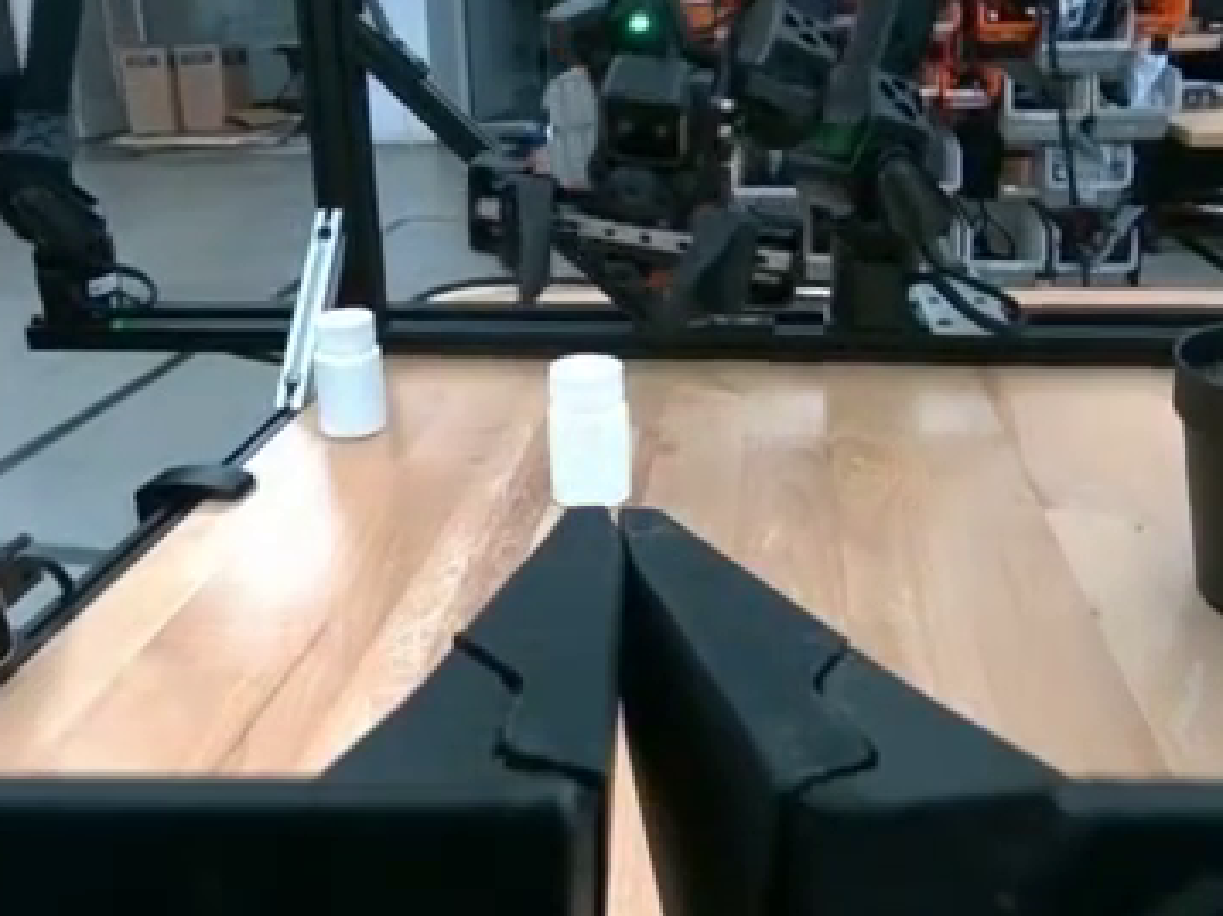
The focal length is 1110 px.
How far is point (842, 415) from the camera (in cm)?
62.8
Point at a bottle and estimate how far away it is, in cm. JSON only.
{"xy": [346, 353], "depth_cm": 63.2}
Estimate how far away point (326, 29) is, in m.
0.720
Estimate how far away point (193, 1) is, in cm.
461.5
